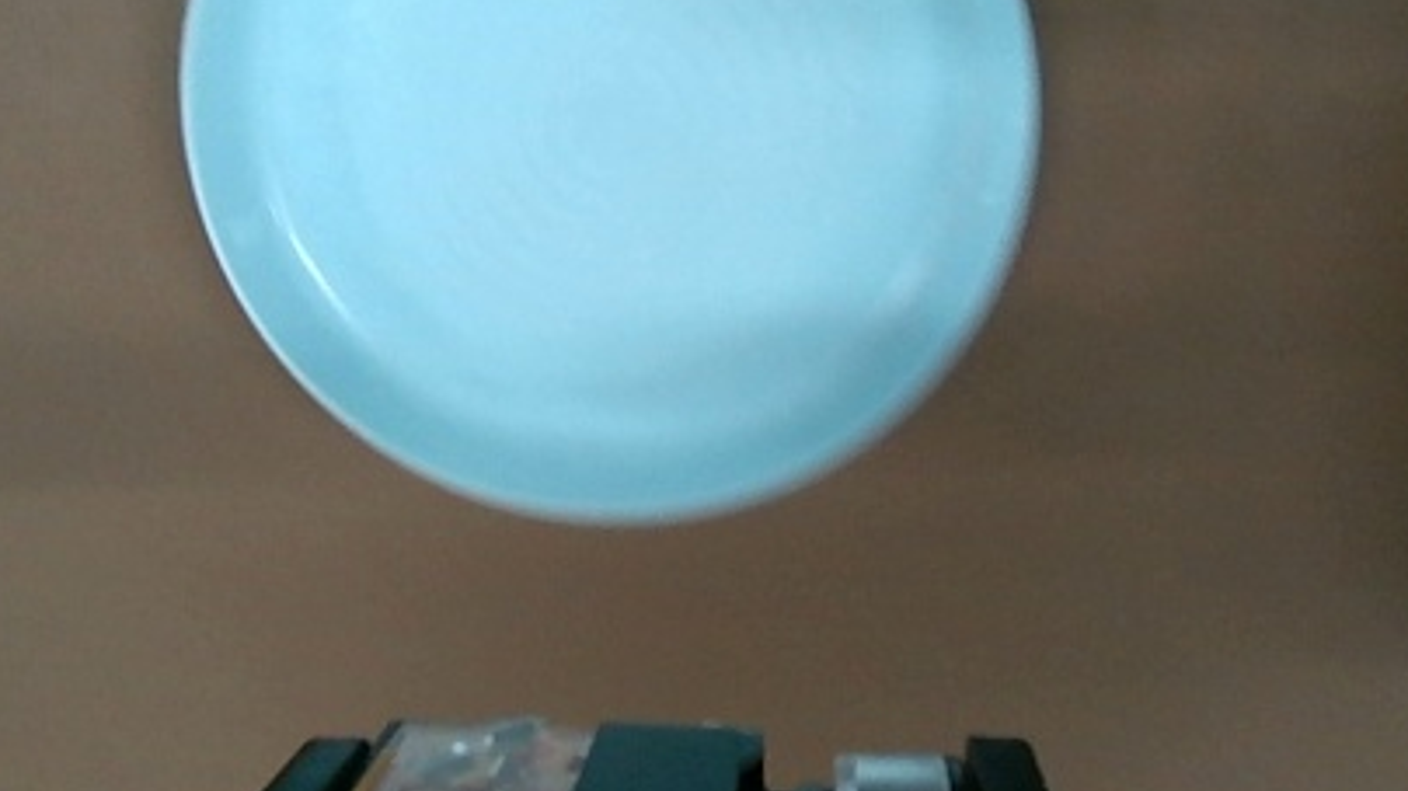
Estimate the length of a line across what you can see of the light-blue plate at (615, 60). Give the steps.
Actual span ~ 18.5 cm
Edges: (182, 97), (1036, 97)
Span in the image = 1036 - 182 = 854 px
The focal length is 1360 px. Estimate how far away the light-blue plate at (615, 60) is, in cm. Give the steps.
Depth = focal length * actual span / span in the image = 1360 * 18.5 / 854 = 29.5 cm
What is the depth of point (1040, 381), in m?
0.344
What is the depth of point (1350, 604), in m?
0.373
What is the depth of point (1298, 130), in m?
0.325
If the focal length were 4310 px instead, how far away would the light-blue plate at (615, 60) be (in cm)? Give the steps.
Depth = focal length * actual span / span in the image = 4310 * 18.5 / 854 = 93.4 cm
